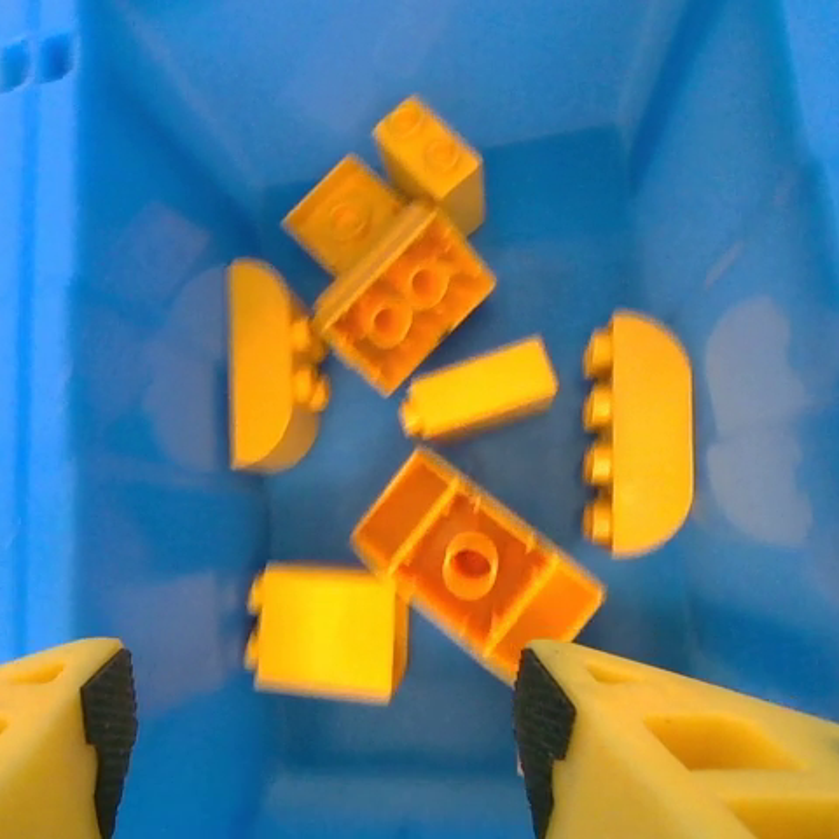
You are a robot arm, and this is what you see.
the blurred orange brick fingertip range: 98 millimeters.
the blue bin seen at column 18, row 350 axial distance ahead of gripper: 59 millimeters.
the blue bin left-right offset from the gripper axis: 61 millimeters left.
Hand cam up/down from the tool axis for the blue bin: Up.
